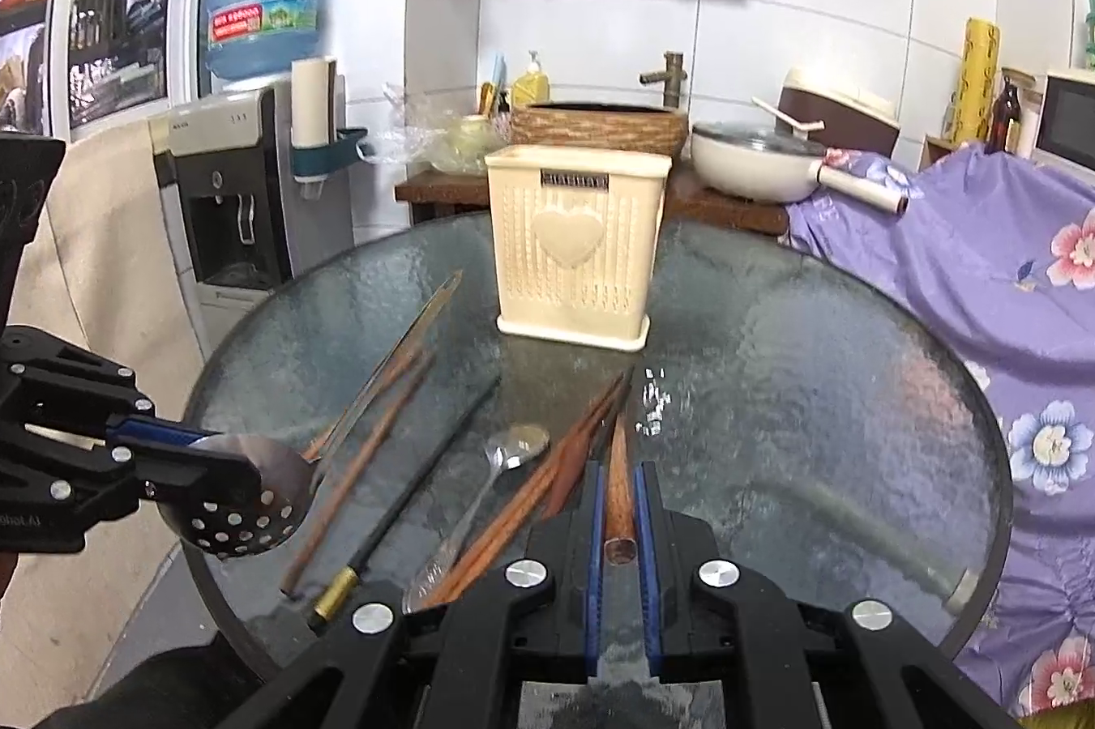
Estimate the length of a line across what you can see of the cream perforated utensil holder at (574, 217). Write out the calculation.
Actual span ≈ 13.6 cm
Edges: (493, 233), (654, 254)
Span in pixels = √((654 − 493)² + (254 − 233)²) = 162 px
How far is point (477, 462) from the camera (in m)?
0.309
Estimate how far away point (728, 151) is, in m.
0.868
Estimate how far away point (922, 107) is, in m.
1.112
